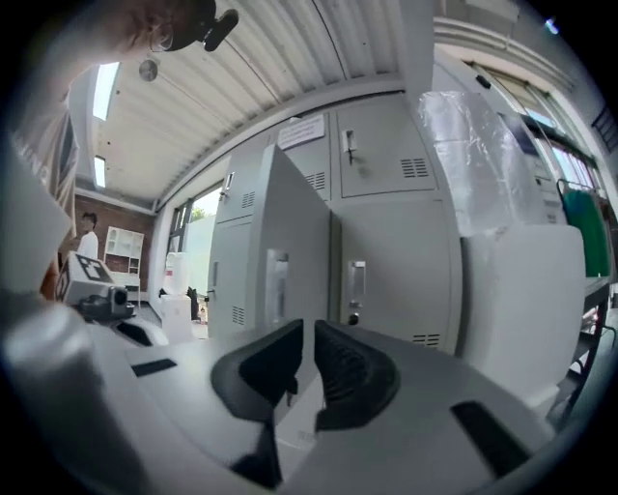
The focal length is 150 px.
Of the point at 427,180 and the point at 309,145, the one with the larger depth is the point at 309,145.
The point at 401,227 has a depth from the camera of 311 mm.
The actual distance between the point at 401,227 and the point at 225,152 is close to 2238 mm.
Comparing the point at 363,147 and the point at 229,151, the more distant object is the point at 229,151.
The depth at the point at 180,231 is 2491 mm.
